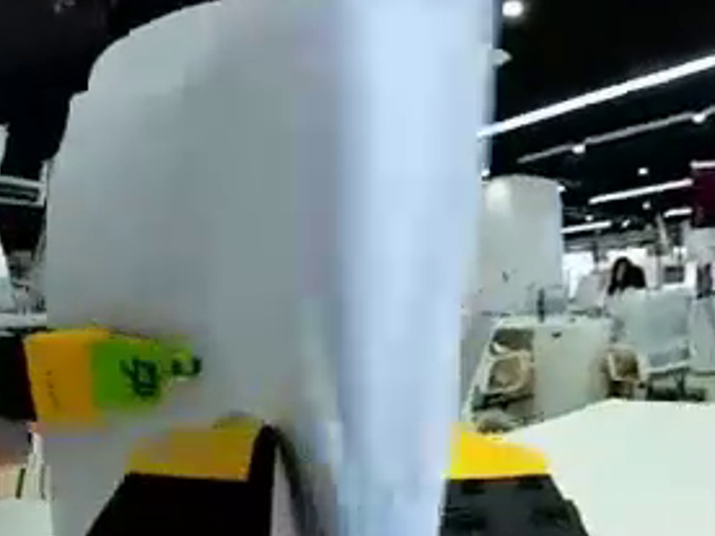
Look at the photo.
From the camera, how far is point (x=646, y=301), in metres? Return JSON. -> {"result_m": 3.238}
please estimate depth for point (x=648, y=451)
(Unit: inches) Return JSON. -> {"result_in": 24.3}
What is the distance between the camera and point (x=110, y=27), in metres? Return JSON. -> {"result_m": 0.675}
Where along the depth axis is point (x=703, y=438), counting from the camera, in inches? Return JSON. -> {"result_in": 24.5}
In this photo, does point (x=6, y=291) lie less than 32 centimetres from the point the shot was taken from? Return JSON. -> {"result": true}
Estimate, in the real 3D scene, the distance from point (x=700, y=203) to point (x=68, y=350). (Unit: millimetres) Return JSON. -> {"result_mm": 2951}
